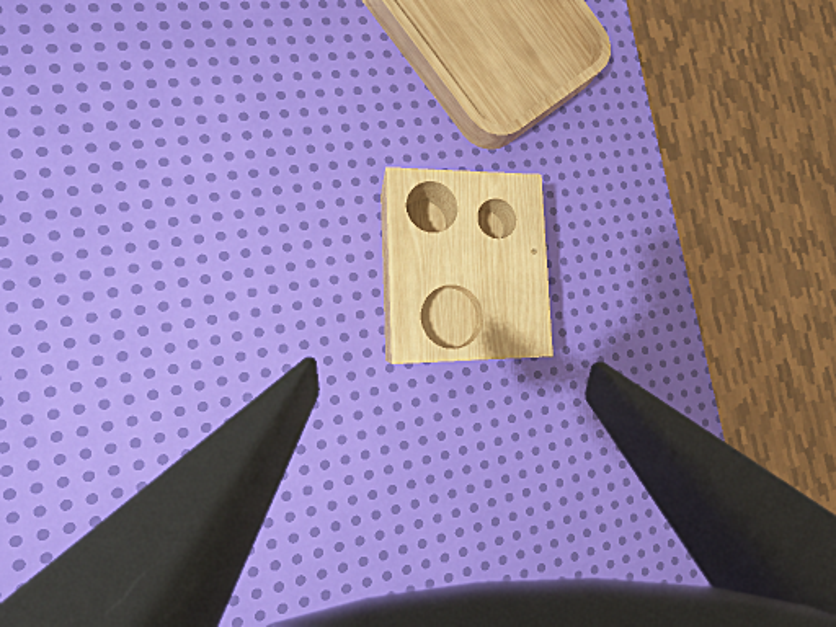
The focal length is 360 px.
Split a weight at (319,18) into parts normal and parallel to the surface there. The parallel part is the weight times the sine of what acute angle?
About 0 deg.
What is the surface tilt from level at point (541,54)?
About 0 deg.
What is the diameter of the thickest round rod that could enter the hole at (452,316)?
About 5 centimeters.
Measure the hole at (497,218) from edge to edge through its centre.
About 3 centimeters.
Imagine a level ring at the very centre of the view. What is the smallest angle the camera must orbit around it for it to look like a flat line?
About 79 deg.
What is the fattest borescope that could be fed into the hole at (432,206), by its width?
About 4 centimeters.
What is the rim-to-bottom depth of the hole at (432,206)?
About 4 centimeters.
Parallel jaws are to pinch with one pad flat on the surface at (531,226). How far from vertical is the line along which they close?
About 0 deg.
